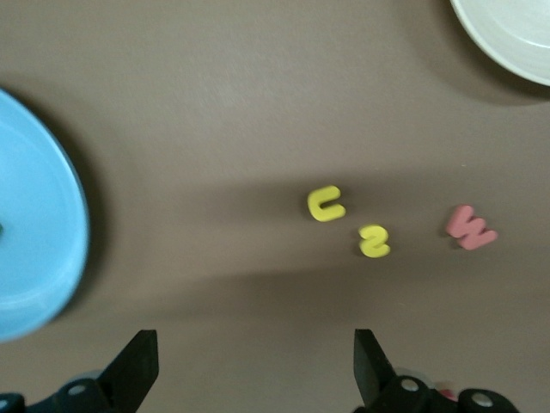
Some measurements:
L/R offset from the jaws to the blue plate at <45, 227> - Left 0.17 m
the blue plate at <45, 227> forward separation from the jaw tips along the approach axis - 0.09 m
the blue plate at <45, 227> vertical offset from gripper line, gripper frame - Up 0.04 m
